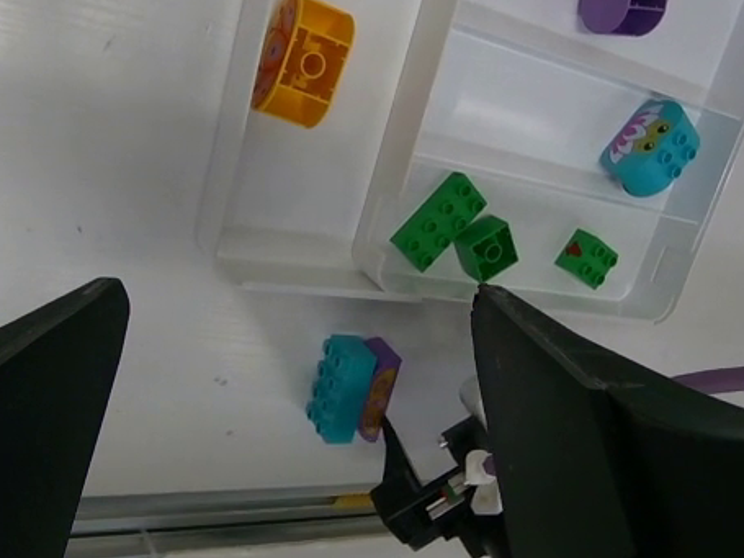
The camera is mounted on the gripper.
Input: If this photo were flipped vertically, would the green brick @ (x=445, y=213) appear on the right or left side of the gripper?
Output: right
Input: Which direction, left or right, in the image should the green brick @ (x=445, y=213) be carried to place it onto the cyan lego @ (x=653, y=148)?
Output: right
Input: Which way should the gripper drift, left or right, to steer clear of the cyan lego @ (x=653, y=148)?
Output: left
